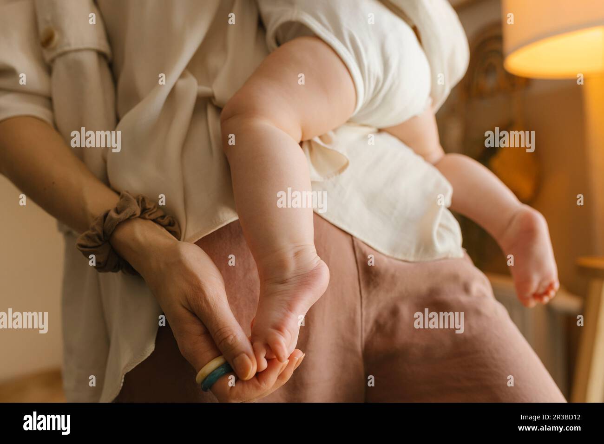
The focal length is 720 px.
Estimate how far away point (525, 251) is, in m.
0.81
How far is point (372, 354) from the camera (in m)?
0.69
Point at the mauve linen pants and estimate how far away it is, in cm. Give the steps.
Pixel: (369, 332)
Edge pixels: (160, 329), (523, 338)
Apparent size = √((523 - 160)² + (338 - 329)²) = 363 px
Actual size ≈ 34.4 cm
Distance from the camera = focal length × actual size / apparent size = 720 × 34.4 / 363 = 68.2 cm
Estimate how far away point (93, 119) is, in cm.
67.0
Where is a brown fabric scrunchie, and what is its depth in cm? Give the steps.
Pixel: (109, 225)
Edge pixels: (85, 256), (156, 205)
Apparent size = √((156 - 85)² + (256 - 205)²) = 87 px
Actual size ≈ 7.3 cm
Distance from the camera = focal length × actual size / apparent size = 720 × 7.3 / 87 = 60.4 cm
